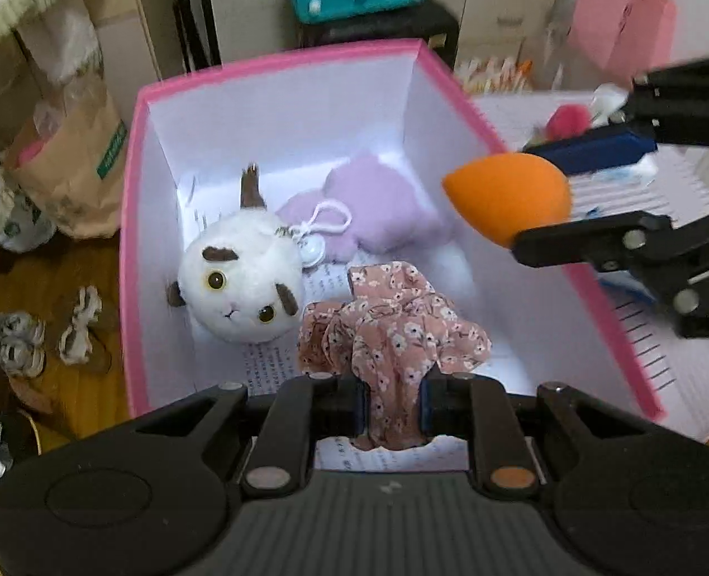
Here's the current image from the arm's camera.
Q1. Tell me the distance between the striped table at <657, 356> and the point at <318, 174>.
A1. 31.2 cm.

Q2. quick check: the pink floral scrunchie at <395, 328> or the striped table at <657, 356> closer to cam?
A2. The pink floral scrunchie.

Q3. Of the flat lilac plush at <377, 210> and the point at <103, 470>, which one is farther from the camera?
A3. The flat lilac plush at <377, 210>.

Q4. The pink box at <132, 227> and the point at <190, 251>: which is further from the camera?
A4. The point at <190, 251>.

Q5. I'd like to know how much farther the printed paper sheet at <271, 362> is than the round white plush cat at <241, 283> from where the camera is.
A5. 4.1 cm.

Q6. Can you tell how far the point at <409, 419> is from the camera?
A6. 12.0 cm.

